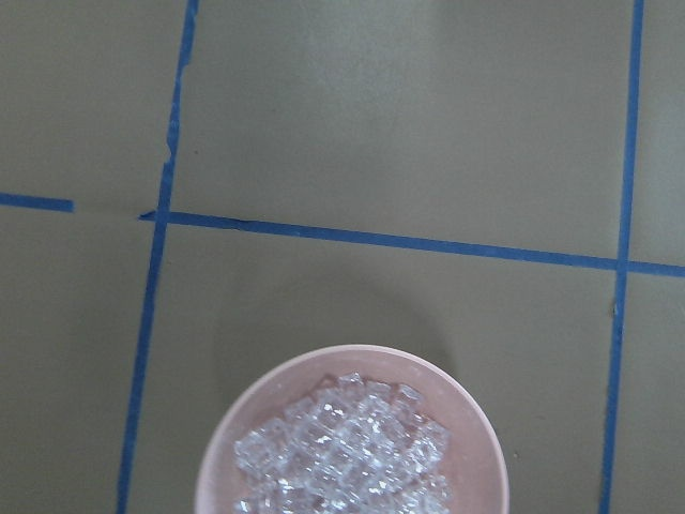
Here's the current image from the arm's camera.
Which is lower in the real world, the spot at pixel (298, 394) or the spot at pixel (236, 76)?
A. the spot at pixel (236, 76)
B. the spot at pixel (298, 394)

A

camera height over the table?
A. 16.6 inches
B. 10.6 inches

A

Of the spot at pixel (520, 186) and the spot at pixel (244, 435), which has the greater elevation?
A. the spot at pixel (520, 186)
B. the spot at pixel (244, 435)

B

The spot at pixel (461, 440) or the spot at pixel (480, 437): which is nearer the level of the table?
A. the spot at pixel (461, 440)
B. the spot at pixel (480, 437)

A

